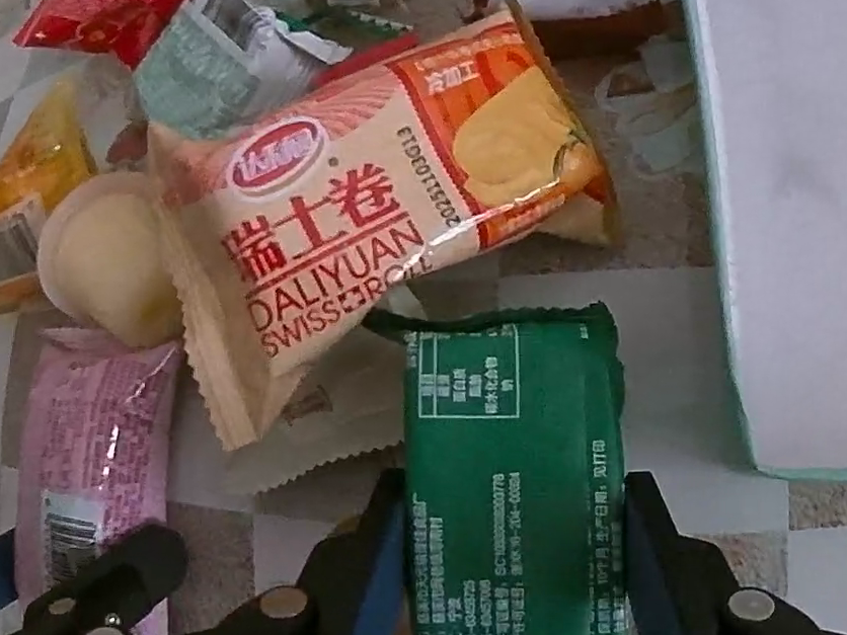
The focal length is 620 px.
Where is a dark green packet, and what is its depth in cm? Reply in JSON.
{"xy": [512, 410], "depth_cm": 11.0}
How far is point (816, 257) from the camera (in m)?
0.133
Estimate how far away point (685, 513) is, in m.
0.128
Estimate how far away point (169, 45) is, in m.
0.159
